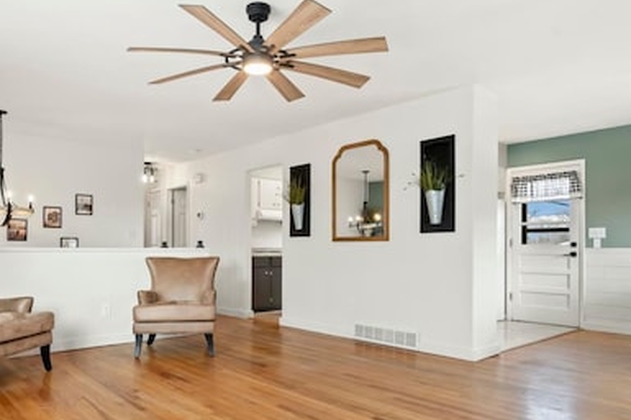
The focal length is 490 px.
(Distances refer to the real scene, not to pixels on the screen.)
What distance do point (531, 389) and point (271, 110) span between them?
3.61 m

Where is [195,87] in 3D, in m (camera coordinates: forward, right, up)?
(4.53, -1.12, 1.12)

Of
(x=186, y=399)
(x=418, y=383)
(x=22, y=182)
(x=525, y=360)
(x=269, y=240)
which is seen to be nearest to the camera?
(x=186, y=399)

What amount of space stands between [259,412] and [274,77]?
2.15 meters

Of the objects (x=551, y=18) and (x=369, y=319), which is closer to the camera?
(x=551, y=18)

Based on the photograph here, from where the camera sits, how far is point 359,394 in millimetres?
3431

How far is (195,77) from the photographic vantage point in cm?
429

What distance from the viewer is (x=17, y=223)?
599cm

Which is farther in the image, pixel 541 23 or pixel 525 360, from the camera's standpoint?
pixel 525 360

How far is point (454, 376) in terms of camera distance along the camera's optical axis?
158 inches

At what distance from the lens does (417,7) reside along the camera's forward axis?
126 inches

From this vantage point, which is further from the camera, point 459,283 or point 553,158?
point 553,158

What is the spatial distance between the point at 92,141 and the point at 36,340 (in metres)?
3.71

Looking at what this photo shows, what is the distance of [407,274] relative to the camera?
5.17m

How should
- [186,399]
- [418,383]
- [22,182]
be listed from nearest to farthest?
1. [186,399]
2. [418,383]
3. [22,182]

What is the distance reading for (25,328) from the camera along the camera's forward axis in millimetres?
3516

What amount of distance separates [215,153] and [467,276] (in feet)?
14.8

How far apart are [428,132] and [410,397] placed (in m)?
2.73

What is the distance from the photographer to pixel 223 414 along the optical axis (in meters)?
2.91

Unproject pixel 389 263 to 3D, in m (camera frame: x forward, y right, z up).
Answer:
(5.33, 0.77, -0.59)

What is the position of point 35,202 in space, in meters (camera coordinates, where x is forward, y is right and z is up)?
(6.13, -3.73, 0.10)

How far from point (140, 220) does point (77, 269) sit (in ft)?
7.92

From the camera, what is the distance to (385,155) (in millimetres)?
5469
